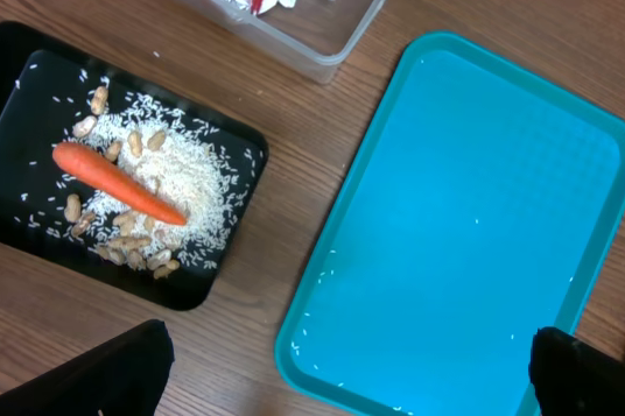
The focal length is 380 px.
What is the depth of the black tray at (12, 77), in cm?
36.3
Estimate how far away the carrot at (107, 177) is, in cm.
33.9
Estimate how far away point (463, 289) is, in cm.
42.2
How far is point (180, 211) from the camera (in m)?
0.381
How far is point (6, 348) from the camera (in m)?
0.373
